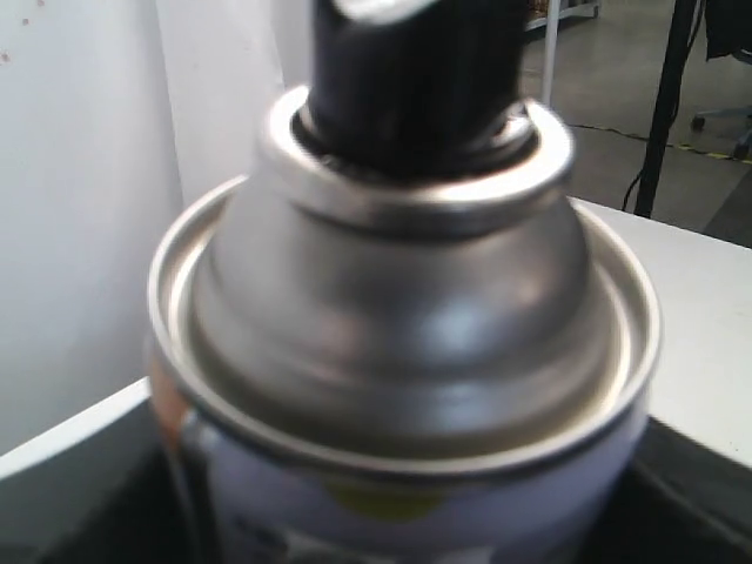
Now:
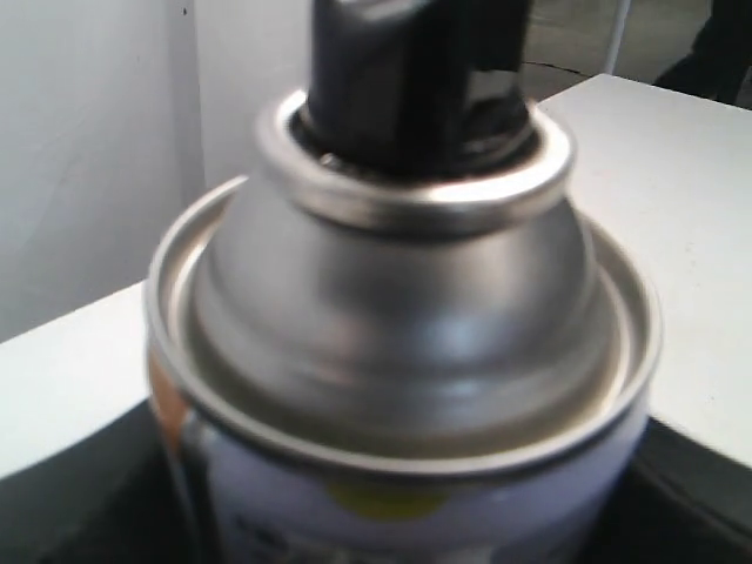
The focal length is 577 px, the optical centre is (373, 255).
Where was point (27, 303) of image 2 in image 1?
[59, 389]
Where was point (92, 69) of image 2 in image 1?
[100, 222]
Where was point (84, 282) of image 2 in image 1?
[100, 369]
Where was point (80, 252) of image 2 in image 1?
[96, 347]
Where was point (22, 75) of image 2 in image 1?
[52, 234]
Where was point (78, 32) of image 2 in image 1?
[89, 199]
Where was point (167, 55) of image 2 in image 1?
[154, 202]
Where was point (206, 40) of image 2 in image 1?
[182, 187]
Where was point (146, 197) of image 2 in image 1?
[143, 302]
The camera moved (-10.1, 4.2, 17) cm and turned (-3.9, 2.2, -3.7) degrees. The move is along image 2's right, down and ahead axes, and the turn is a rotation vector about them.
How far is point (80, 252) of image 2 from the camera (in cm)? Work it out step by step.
Match in image 1: (96, 347)
Lens distortion: small
With the camera's turn undone = (96, 347) rotated by (3.9, -2.2, 3.7) degrees = (66, 290)
Disparity in y = 290 - 252 = 38 px
Pixels from centre = 290 - 255 = 35 px
Depth = (focal length * move down - pixels from centre * move ahead) / disparity = (577 * 4.2 - 35 * 17) / 38 = (2423.4 - 595) / 38 = 1828.4 / 38 = 48.1 cm
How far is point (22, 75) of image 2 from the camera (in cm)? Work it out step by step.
Match in image 1: (52, 234)
Lens distortion: small
With the camera's turn undone = (52, 234) rotated by (3.9, -2.2, 3.7) degrees = (24, 172)
Disparity in y = 172 - 75 = 97 px
Pixels from centre = 172 - 255 = -83 px
Depth = (focal length * move down - pixels from centre * move ahead) / disparity = (577 * 4.2 - (-83) * 17) / 97 = (2423.4 - (-1411)) / 97 = 3834.4 / 97 = 39.5 cm
